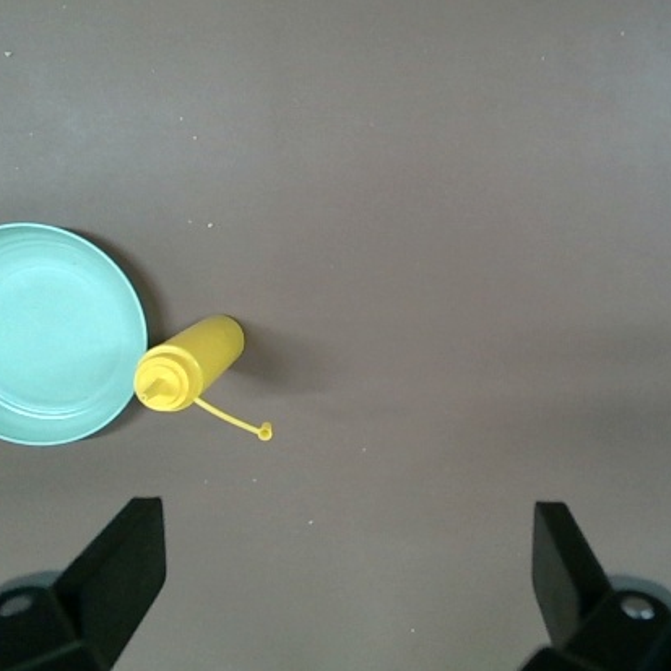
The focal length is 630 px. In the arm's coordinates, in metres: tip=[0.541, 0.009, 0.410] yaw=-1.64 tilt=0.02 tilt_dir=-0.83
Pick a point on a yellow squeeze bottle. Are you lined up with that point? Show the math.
Yellow squeeze bottle: at (182, 366)
Where the gripper would land: (376, 305)
Gap right in the picture: about -0.130 m
Gap up in the picture: about -0.020 m
Picture right, in the arm's axes = (cos(yaw), sin(yaw)) = (cos(-1.64), sin(-1.64)) = (-0.069, -0.998)
Picture up, in the arm's axes = (-sin(yaw), cos(yaw)) = (0.998, -0.069)
Move = gap right * picture right + gap up * picture up = -0.130 * (-0.069, -0.998) + (-0.020) * (0.998, -0.069) = (-0.011, 0.131) m
Target = tip + move = (0.541, 0.009) + (-0.011, 0.131) = (0.530, 0.140) m
Length of the move = sqrt((-0.011)^2 + 0.131^2) = 0.131 m
Lined up (within 0.02 m)? 0.131 >= 0.02, so no
